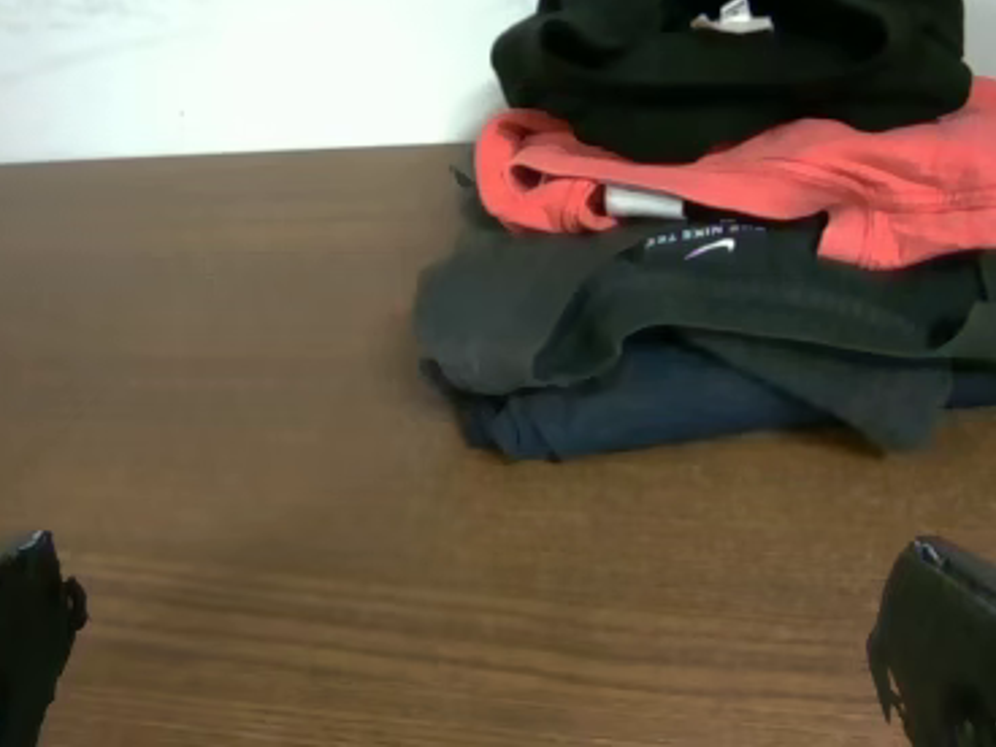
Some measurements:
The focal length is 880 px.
In the photo, the cloth at 929,190 is found to the right of the gripper.
Distance from the fingertips to the black garment at 664,87: twenty-seven centimetres.
To be level with the cloth at 929,190, the gripper must still advance twenty-two centimetres.
